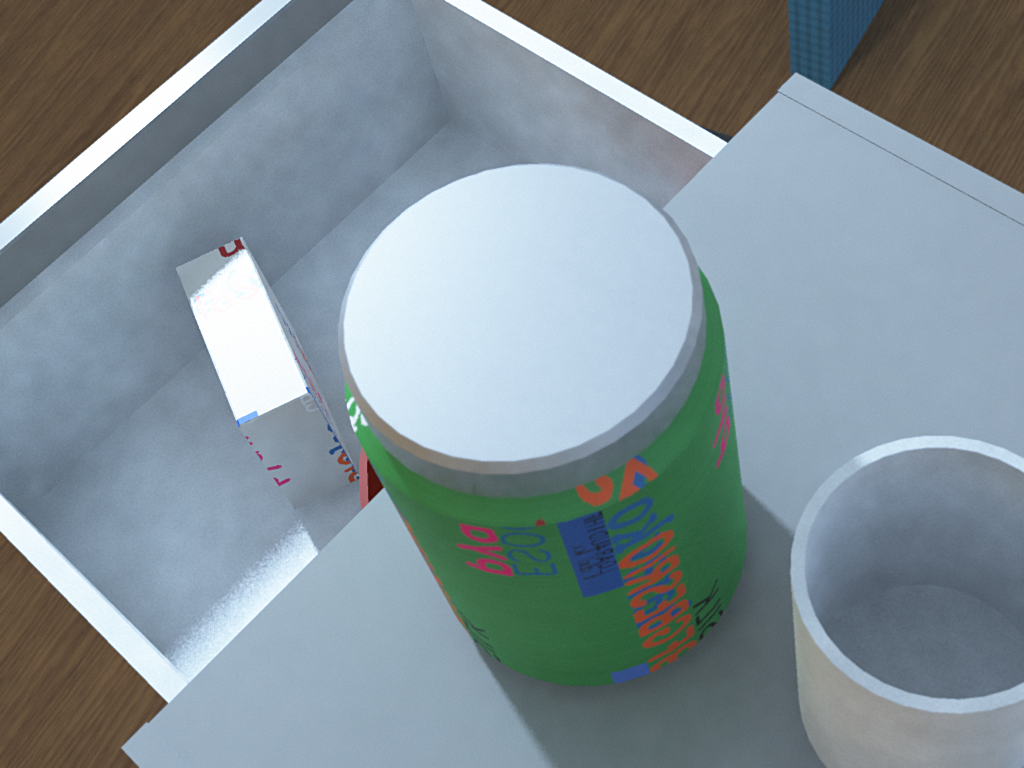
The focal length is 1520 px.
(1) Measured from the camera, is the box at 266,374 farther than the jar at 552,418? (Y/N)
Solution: Y
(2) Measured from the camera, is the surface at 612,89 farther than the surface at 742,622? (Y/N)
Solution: Y
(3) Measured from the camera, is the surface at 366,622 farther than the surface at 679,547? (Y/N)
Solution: Y
